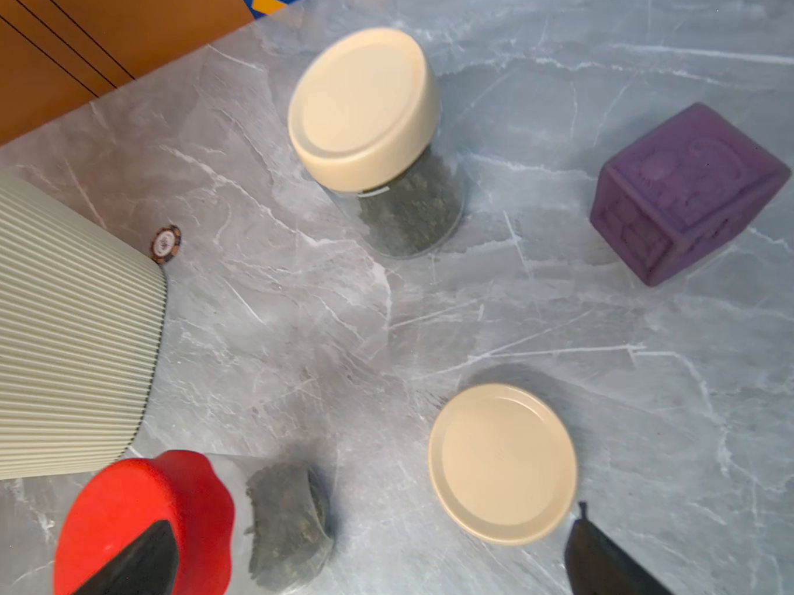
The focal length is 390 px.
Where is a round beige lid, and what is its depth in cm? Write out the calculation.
Position in the image: (365, 105)
Opposite edges: (294, 148), (432, 74)
Size in the image = √((432 - 294)² + (148 - 74)²) = 157 px
Physical size ≈ 7.8 cm
Depth = focal length · physical size / size in the image = 390 · 7.8 / 157 = 19.4 cm
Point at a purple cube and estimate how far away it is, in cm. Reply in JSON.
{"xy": [684, 188], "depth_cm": 19.3}
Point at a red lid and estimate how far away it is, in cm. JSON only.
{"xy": [170, 487], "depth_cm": 15.7}
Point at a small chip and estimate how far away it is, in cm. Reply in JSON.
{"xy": [166, 242], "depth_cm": 40.7}
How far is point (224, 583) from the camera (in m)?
0.162
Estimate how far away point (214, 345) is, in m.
0.348
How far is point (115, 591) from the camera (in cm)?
7.3
